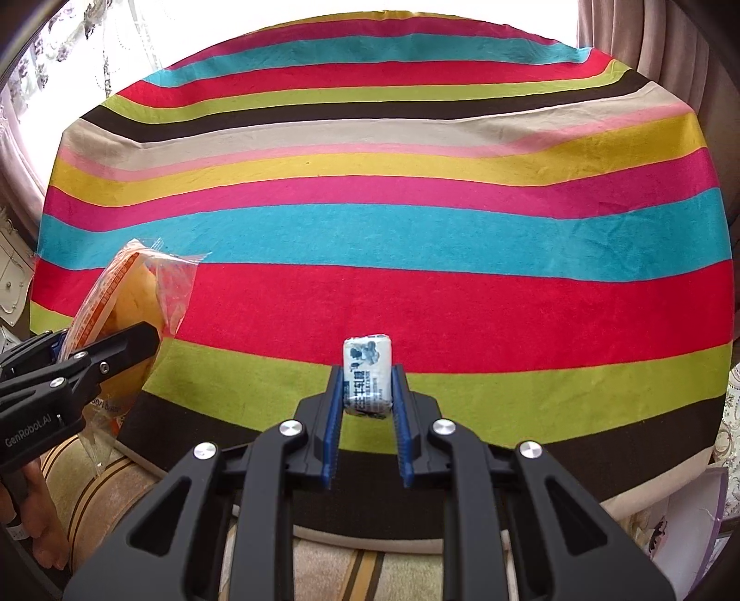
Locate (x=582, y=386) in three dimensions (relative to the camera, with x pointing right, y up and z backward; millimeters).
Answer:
(127, -48, -130)

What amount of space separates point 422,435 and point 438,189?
205 millimetres

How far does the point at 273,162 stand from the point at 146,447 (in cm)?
29.0

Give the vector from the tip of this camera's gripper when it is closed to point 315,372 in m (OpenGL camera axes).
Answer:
(-0.030, 0.000, -0.021)

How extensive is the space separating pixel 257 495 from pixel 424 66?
19.48 inches

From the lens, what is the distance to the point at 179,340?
0.166 m

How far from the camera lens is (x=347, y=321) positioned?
165 millimetres

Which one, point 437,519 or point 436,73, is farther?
point 436,73

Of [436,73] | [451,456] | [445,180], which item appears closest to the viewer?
[451,456]

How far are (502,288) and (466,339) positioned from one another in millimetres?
46

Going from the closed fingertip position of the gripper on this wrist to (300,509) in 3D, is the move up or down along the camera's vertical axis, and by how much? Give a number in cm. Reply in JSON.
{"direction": "down", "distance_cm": 6.4}

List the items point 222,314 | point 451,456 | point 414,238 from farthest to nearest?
point 414,238 > point 222,314 > point 451,456

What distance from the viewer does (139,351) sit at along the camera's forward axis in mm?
104

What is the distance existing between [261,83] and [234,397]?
0.460 m

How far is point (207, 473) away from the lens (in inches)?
2.20

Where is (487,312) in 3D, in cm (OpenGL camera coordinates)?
(7.1, -0.5, -16.2)

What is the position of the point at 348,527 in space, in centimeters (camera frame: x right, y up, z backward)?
(-1.0, -10.6, -10.6)

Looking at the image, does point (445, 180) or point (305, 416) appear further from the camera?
point (445, 180)

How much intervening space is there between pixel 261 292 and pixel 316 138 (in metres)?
0.212

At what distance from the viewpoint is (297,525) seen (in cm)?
10.6

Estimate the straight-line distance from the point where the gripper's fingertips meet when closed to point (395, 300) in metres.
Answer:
0.058

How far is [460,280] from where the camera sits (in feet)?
0.573

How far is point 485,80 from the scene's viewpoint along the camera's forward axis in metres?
0.287

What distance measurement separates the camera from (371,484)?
118 millimetres

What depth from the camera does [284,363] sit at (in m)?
0.154

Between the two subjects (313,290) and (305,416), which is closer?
(305,416)

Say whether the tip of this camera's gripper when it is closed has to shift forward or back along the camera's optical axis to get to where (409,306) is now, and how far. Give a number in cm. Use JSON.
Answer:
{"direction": "forward", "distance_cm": 3.8}
